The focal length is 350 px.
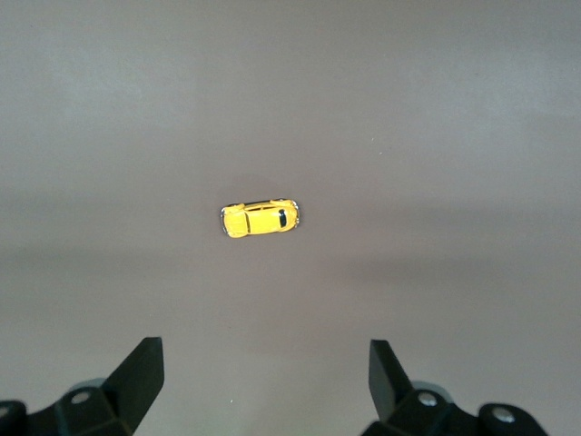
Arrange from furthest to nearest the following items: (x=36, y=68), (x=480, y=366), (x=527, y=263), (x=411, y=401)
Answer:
(x=480, y=366), (x=527, y=263), (x=36, y=68), (x=411, y=401)

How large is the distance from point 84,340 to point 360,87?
0.584 meters

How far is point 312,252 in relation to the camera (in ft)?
1.767

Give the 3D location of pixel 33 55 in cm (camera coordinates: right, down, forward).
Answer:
(-35.0, -22.1, 47.0)

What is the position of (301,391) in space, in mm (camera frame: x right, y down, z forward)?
(16, 295, 597)

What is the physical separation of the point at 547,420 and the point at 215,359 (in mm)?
589

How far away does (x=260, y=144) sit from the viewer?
500mm

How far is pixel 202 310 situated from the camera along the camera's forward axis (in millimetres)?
560

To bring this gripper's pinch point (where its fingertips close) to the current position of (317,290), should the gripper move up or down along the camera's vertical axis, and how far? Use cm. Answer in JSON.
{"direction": "down", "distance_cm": 5.2}

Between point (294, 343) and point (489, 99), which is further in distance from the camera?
point (294, 343)

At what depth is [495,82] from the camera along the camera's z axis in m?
0.481

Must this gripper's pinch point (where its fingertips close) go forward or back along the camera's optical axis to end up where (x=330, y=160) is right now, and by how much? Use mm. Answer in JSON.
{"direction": "forward", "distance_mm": 342}

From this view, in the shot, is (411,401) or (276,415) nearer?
(411,401)

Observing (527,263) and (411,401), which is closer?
(411,401)

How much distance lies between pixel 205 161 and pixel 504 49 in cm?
43.8

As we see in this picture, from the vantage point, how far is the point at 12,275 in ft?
1.783

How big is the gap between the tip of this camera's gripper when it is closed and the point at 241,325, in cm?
42.5

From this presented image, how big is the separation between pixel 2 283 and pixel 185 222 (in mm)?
312

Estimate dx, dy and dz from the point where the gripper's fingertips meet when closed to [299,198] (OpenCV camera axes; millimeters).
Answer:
(20, -91, 355)

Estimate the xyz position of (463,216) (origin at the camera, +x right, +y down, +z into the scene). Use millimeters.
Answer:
(257, -4, 526)

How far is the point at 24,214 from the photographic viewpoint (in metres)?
0.521

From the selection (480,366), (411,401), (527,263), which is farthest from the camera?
(480,366)

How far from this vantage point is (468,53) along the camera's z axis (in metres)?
0.472

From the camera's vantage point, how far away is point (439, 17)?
0.461m

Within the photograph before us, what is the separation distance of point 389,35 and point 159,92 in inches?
12.67

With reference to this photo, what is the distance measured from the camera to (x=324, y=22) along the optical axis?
462 millimetres

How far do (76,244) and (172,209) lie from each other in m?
0.162
